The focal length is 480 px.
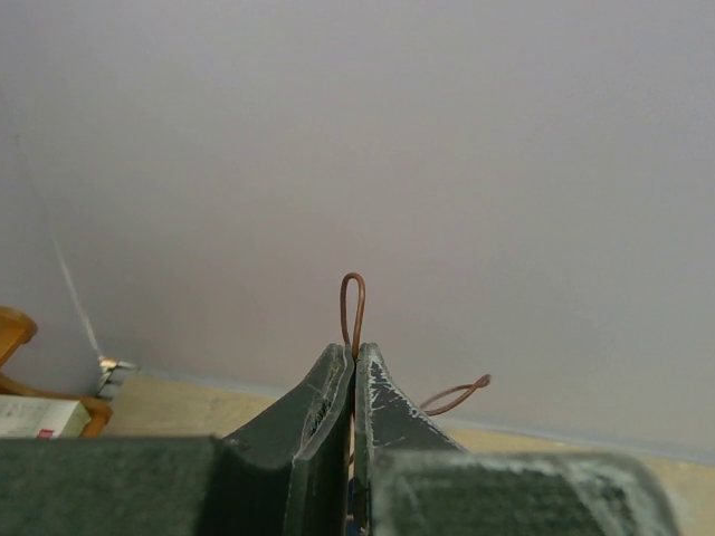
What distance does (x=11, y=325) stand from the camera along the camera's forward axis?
0.456 meters

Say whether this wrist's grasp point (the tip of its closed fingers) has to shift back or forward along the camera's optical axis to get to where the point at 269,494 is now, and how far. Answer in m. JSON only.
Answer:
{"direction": "back", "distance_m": 0.103}

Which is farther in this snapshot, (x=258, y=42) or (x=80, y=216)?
(x=80, y=216)

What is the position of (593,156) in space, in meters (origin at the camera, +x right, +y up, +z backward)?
(0.232, 0.109, -0.458)

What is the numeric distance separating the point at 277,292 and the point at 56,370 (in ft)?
1.100

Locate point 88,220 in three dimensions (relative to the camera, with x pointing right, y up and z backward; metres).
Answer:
(-0.327, 0.058, -0.600)

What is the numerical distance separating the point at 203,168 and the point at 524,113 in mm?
336

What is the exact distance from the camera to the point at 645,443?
742mm

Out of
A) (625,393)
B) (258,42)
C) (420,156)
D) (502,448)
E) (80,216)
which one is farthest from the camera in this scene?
(502,448)

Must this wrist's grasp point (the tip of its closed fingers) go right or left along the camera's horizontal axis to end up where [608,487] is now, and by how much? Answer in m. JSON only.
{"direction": "right", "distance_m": 0.017}

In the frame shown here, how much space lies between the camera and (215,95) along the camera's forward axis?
0.475 meters

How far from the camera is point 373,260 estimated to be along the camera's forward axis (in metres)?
0.579

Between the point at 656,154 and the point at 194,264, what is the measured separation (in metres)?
0.536

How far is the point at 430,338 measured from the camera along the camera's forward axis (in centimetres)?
65.3

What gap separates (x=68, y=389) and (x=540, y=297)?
66.7 cm

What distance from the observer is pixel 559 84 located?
42.0 cm

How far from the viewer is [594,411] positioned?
0.707m

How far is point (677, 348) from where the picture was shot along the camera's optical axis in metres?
0.605

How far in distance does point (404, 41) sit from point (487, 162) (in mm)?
141

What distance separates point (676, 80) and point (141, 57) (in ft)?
1.598

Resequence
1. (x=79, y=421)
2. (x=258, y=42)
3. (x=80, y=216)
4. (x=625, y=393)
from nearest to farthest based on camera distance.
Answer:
(x=258, y=42) < (x=79, y=421) < (x=80, y=216) < (x=625, y=393)

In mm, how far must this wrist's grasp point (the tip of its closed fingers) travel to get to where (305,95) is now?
370

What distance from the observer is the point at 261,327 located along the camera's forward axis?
68.2 cm

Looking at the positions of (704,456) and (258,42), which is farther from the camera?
(704,456)

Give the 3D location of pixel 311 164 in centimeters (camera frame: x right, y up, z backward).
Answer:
(-4.8, 10.8, -50.7)

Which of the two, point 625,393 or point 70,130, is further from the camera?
point 625,393

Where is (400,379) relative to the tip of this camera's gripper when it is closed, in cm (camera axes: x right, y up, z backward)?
(6.5, -14.0, -56.9)
